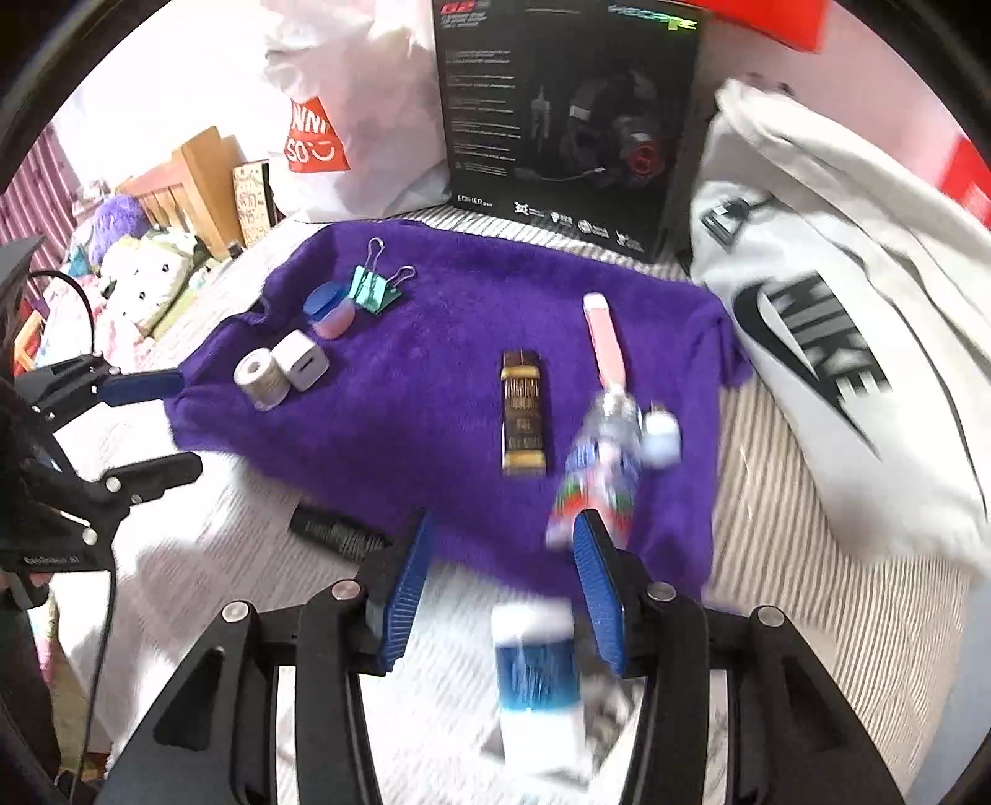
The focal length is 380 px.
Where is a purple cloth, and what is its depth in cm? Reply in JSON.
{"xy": [446, 347], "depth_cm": 25.0}
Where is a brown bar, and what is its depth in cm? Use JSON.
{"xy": [524, 422], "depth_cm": 20.8}
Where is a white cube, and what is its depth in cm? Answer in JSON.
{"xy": [301, 360], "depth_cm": 22.1}
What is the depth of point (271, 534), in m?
0.192
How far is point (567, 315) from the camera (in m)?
0.261
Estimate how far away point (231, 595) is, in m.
0.170
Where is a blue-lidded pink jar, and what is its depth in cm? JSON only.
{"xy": [329, 310], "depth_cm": 23.7}
